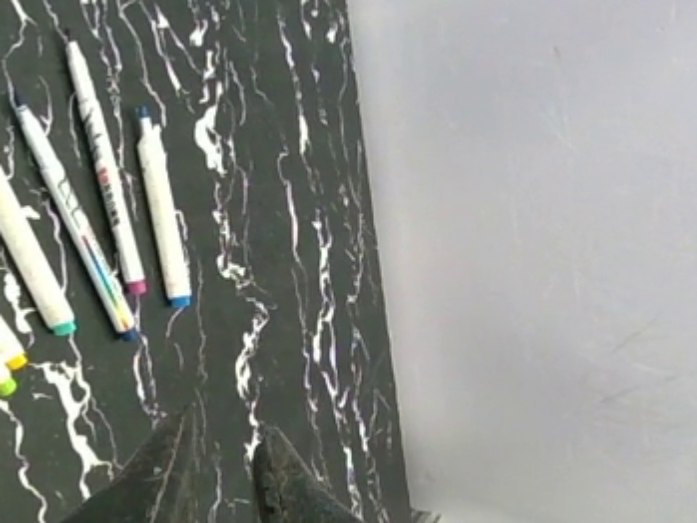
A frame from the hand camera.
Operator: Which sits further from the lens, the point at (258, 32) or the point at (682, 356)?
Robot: point at (682, 356)
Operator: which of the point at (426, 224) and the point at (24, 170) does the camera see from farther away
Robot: point at (426, 224)
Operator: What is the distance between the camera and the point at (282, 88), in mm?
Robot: 570
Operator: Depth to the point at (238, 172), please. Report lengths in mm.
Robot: 513
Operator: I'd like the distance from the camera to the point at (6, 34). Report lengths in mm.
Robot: 341
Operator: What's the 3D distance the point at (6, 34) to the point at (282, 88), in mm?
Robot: 252
